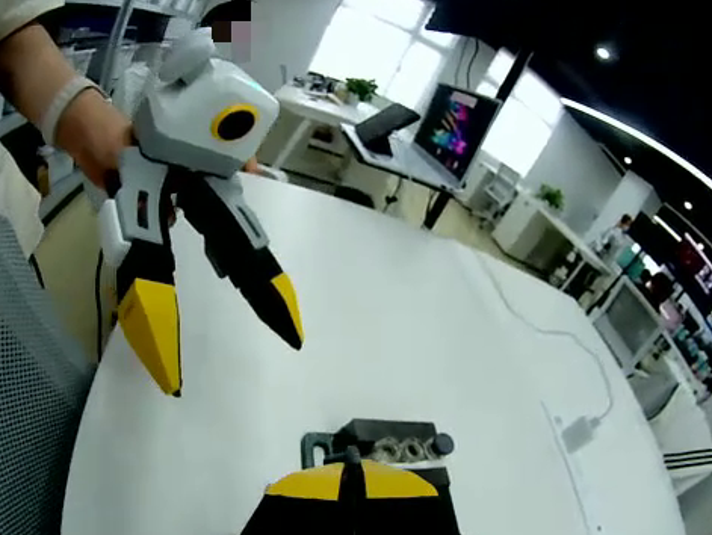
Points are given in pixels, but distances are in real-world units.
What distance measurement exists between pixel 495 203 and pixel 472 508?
4.591 metres

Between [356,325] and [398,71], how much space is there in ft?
14.696

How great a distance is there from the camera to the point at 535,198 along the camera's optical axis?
12.683 ft

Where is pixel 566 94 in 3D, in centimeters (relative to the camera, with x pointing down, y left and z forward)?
(-287.5, -329.1, 373.8)

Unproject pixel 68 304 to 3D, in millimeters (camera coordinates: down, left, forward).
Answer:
(96, 1128, 882)

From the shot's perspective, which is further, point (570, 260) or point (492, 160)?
point (492, 160)

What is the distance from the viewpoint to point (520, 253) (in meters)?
3.835

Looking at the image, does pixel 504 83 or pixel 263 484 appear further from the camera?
pixel 504 83

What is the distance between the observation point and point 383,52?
143.85 inches

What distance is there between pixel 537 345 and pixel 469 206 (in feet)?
13.961

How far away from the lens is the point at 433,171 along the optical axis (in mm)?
805

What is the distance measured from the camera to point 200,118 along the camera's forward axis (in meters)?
0.141

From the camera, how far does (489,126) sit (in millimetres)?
655

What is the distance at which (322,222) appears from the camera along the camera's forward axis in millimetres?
550

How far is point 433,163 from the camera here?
0.852 m

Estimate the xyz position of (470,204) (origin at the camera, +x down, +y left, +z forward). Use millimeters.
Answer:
(-952, -1675, 4451)

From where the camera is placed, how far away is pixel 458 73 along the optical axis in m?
3.813

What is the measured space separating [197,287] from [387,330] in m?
0.232

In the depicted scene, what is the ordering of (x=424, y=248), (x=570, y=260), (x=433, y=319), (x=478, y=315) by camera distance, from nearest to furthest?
1. (x=433, y=319)
2. (x=478, y=315)
3. (x=424, y=248)
4. (x=570, y=260)

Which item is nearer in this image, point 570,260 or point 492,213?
point 570,260

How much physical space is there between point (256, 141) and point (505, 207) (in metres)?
4.574

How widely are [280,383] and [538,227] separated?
13.673 feet

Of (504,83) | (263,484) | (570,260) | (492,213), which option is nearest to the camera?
(263,484)
